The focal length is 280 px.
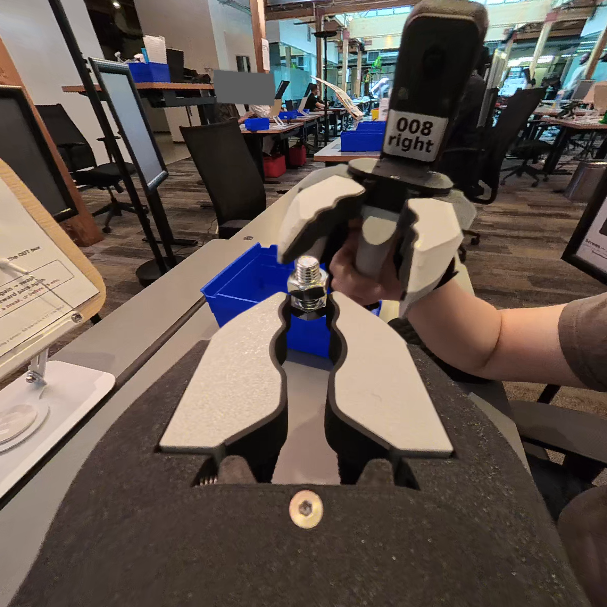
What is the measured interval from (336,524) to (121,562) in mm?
34

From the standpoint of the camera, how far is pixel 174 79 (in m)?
2.27

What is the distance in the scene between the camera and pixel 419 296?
0.12m

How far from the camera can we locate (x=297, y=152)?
5021 millimetres

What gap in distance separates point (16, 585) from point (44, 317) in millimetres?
268

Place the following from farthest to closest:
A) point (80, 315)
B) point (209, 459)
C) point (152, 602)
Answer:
point (80, 315) → point (209, 459) → point (152, 602)

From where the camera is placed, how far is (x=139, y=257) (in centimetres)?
246.8

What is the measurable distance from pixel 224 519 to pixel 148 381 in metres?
0.48

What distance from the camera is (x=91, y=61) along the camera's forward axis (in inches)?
27.00

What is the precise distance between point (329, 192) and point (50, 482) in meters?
0.46

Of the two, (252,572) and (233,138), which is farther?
(233,138)

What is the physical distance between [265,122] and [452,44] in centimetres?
436.9

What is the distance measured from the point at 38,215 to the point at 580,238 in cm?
103.6

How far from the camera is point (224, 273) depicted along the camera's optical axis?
53.3 centimetres

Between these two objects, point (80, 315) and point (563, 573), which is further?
point (80, 315)

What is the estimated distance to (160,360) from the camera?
1.607 ft

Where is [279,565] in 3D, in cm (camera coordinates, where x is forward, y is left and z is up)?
(4.2, 0.4, -4.0)

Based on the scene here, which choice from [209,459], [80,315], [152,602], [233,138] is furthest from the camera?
[233,138]

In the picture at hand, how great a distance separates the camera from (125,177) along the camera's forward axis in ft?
5.74

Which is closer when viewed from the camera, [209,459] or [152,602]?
[152,602]

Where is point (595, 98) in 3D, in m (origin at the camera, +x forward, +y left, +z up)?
(3.278, -3.411, 2.391)

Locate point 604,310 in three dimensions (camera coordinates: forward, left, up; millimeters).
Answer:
(291, -321, -8)

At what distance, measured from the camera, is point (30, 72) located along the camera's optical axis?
359.9 centimetres
